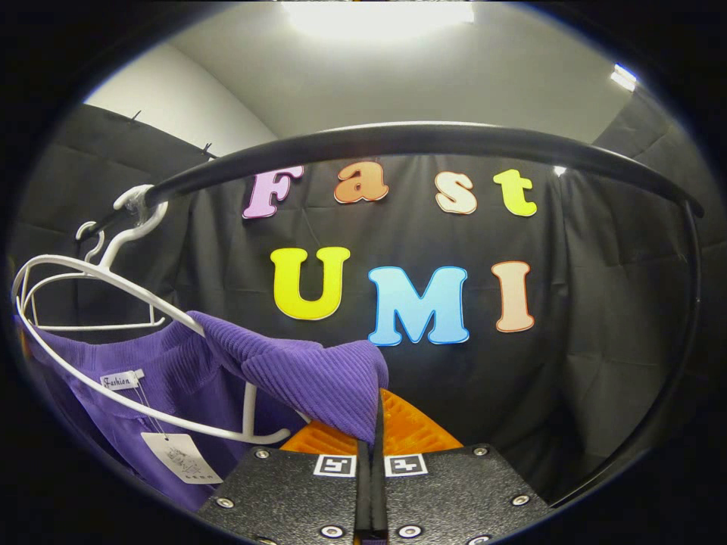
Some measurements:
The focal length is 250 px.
I want to know how far point <331, 252> is from the camera. 93.1cm
In this picture, how far from the camera is point <345, 404>? 10.3cm
Which object lies further away from the lens, point <276, 282> or point <334, 456>? Point <276, 282>
what depth is point <301, 179> at 104.5cm
What depth would a depth sensor at the camera report for point <520, 394>? 72.0cm
